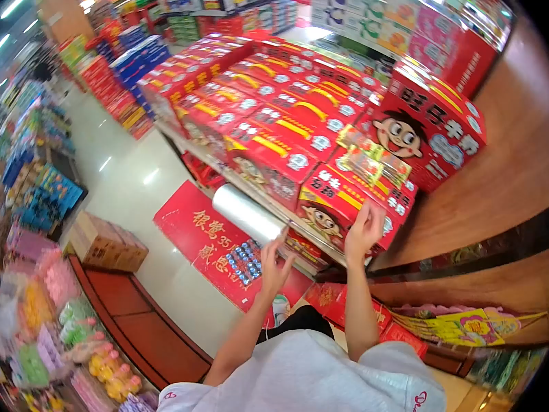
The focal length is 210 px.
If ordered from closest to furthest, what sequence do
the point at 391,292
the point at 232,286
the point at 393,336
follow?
the point at 391,292, the point at 393,336, the point at 232,286

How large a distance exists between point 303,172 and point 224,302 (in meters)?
0.99

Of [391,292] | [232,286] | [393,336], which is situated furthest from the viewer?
[232,286]

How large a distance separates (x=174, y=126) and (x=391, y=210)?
2.905 feet

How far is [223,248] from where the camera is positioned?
1.51 meters

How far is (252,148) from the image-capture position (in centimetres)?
57.8

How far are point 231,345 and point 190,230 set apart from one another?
1.30 m

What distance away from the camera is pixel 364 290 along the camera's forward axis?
0.41 m

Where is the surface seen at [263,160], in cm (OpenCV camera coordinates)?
(-2.9, -12.1, 56.1)

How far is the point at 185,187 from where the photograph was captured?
5.410 ft

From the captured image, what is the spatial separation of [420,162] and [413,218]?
7.63 inches

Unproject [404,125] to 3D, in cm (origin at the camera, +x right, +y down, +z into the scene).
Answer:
(32.0, -19.2, 41.7)

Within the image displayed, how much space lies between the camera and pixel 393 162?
508 mm

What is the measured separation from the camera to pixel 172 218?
160.7cm

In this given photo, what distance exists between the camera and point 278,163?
554mm

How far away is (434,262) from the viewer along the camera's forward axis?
44.4 centimetres

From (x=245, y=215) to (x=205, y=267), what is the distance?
3.036 feet

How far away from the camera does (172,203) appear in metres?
1.67

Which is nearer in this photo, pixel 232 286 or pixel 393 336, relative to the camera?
pixel 393 336

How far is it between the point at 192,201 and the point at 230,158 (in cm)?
106.8

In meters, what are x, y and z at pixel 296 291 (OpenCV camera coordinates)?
(0.157, 0.586, 1.377)

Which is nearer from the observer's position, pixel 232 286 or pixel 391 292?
pixel 391 292
